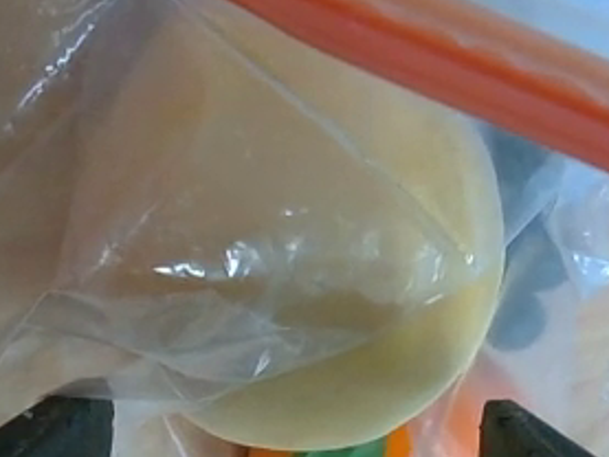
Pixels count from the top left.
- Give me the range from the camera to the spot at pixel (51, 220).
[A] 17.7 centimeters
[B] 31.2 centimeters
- [A]
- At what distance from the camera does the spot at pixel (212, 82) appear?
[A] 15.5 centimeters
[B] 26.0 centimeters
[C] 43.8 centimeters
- [A]
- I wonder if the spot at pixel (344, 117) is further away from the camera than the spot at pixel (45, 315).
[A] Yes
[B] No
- [B]
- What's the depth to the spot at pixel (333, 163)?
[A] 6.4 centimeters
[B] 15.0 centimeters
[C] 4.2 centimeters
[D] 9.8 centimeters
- [B]
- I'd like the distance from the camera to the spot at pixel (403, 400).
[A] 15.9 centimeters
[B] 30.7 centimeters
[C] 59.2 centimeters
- [A]
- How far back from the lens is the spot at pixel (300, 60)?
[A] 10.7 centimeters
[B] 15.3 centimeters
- [B]
